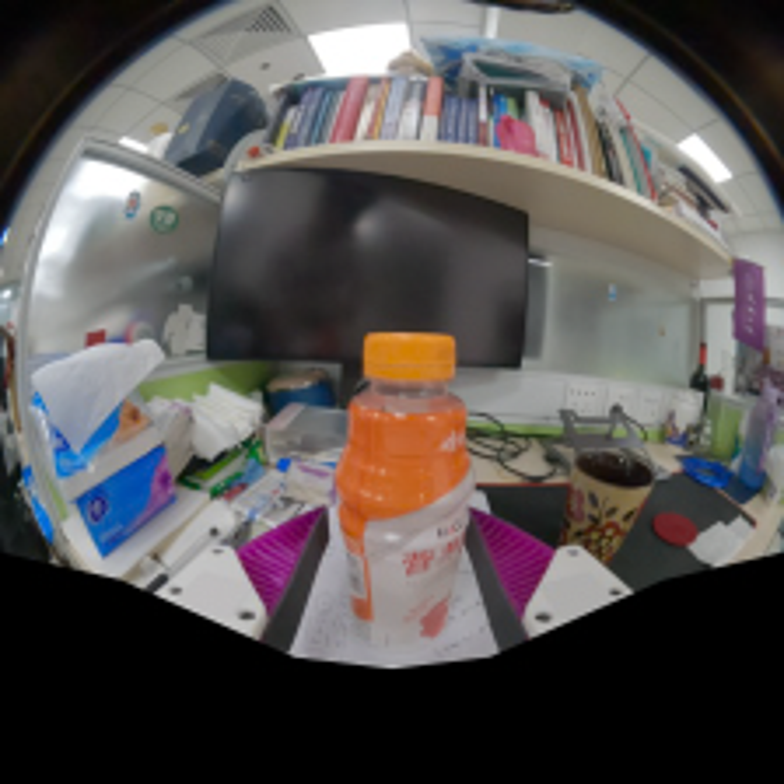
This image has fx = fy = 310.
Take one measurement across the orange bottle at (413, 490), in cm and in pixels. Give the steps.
Actual span ≈ 5.7 cm
Endpoints: (337, 490), (470, 490)
Span in pixels = 470 − 337 = 133 px
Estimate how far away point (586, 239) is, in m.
0.532
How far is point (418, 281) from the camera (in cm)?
48.1
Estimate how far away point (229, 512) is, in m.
0.267
